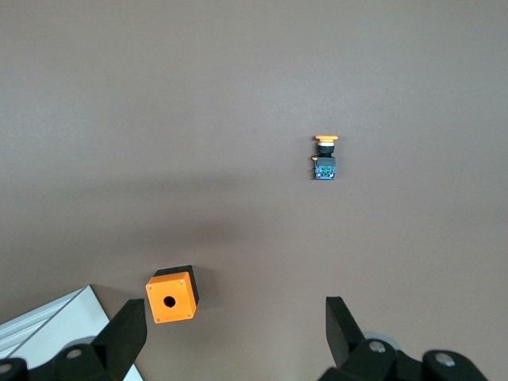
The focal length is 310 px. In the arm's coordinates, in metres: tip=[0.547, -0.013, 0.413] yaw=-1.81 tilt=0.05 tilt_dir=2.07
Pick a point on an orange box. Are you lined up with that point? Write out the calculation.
Orange box: pixel (171, 290)
Going straight down, the gripper lands at: (256, 189)
Error right in the picture ≈ -0.152 m
Error up in the picture ≈ -0.170 m
Picture right, in the arm's axes = (cos(yaw), sin(yaw)) = (cos(-1.81), sin(-1.81)) = (-0.237, -0.972)
Picture up, in the arm's axes = (-sin(yaw), cos(yaw)) = (0.972, -0.237)
Move = error right × picture right + error up × picture up = -0.152 × (-0.237, -0.972) + (-0.170) × (0.972, -0.237) = (-0.129, 0.188) m
New position = tip + move = (0.547, -0.013) + (-0.129, 0.188) = (0.418, 0.175) m
Length of the move = √((-0.129)² + 0.188²) = 0.228 m
Lined up (within 0.02 m)? 0.228 ≥ 0.02, so no
